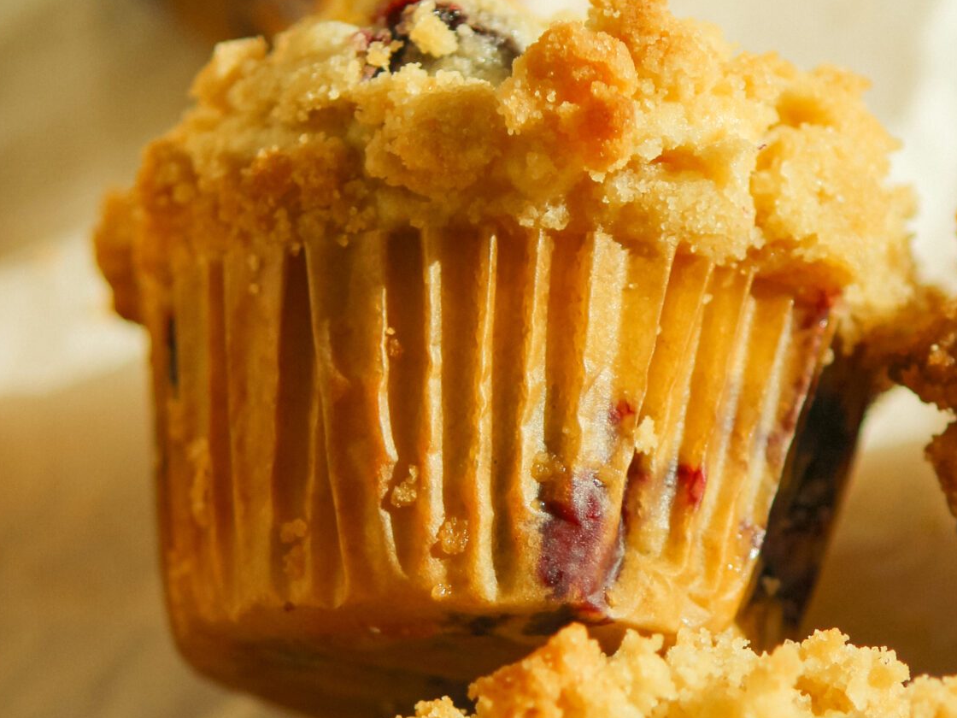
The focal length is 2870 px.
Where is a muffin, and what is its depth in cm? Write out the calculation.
Position in the image: (498, 333)
Edge pixels: (164, 478), (885, 162)
Span in the image = √((885 - 164)² + (478 - 162)²) = 787 px
Actual span ≈ 6.8 cm
Depth = focal length · actual span / span in the image = 2870 · 6.8 / 787 = 24.8 cm
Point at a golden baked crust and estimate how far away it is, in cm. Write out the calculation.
Position in the image: (525, 137)
Edge pixels: (184, 117), (885, 162)
Span in the image = √((885 - 184)² + (162 - 117)²) = 702 px
Actual span ≈ 6.1 cm
Depth = focal length · actual span / span in the image = 2870 · 6.1 / 702 = 24.9 cm
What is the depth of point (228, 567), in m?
0.26
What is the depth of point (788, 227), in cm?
24.7
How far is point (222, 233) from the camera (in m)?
0.26
